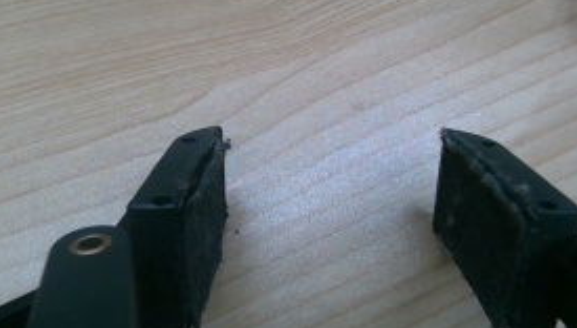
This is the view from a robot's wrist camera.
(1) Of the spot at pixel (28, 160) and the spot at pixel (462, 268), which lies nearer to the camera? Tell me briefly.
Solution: The spot at pixel (462, 268) is in front.
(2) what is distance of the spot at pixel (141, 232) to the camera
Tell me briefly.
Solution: I'd estimate 6.9 centimeters.
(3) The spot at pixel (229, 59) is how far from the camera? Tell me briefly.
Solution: That's 13.1 centimeters.
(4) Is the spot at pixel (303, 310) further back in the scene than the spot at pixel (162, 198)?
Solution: Yes
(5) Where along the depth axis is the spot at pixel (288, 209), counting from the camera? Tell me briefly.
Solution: It's 11.0 centimeters away.
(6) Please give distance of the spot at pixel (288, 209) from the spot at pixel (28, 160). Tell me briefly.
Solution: About 6.8 centimeters.
